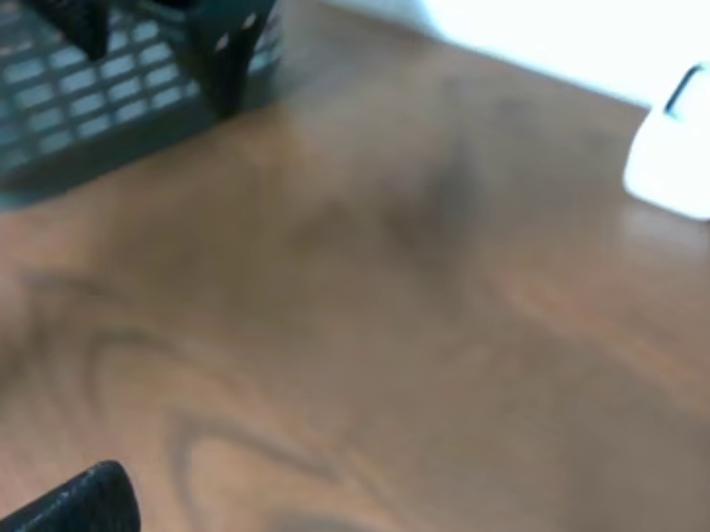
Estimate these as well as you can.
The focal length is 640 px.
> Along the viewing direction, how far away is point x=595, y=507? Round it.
~33 cm
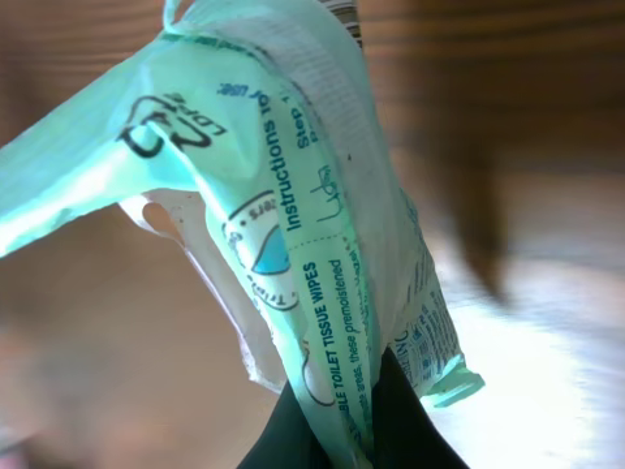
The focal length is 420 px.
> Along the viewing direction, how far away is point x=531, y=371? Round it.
~13 cm
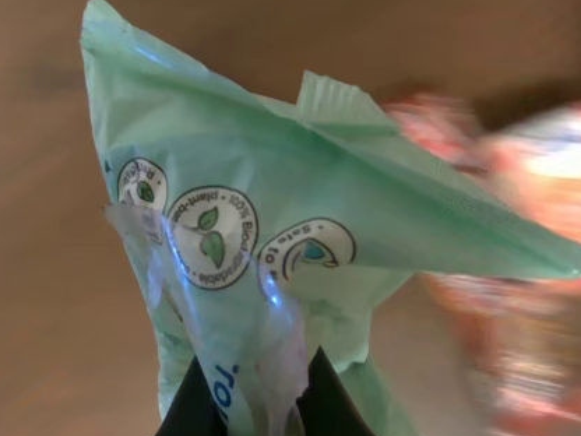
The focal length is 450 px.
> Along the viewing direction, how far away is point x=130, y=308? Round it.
~24 cm
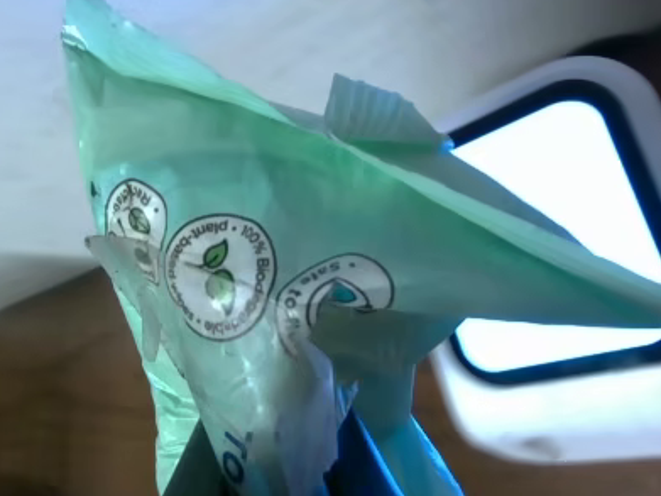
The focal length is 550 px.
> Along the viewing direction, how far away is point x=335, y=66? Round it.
~24 cm
